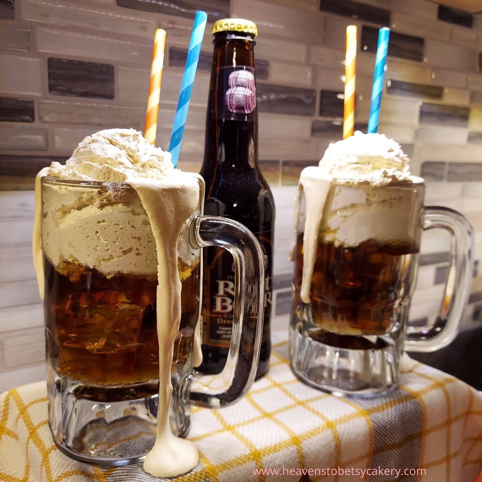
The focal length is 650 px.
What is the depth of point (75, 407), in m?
0.362
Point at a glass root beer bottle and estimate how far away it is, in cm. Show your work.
Location: (233, 187)
Opposite edges: (217, 372), (236, 21)
Span in the image = √((236 − 217)² + (372 − 21)²) = 352 px
True span ≈ 23.3 cm
Depth = focal length × true span / span in the image = 650 × 23.3 / 352 = 43.0 cm
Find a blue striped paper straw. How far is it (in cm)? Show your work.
Location: (188, 84)
Opposite edges: (175, 167), (201, 10)
Span in the image = √((201 − 175)² + (167 − 10)²) = 159 px
True span ≈ 9.1 cm
Depth = focal length × true span / span in the image = 650 × 9.1 / 159 = 37.2 cm
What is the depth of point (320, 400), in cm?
42.7
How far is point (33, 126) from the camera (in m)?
0.441
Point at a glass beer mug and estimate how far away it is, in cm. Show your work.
Location: (127, 320)
Opposite edges: (126, 185), (135, 460)
Span in the image = √((135 − 126)² + (460 − 185)²) = 275 px
True span ≈ 14.9 cm
Depth = focal length × true span / span in the image = 650 × 14.9 / 275 = 35.2 cm
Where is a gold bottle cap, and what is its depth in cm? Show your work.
Location: (235, 26)
Opposite edges: (213, 25), (257, 27)
Span in the image = √((257 − 213)² + (27 − 25)²) = 44 px
True span ≈ 2.8 cm
Depth = focal length × true span / span in the image = 650 × 2.8 / 44 = 41.4 cm
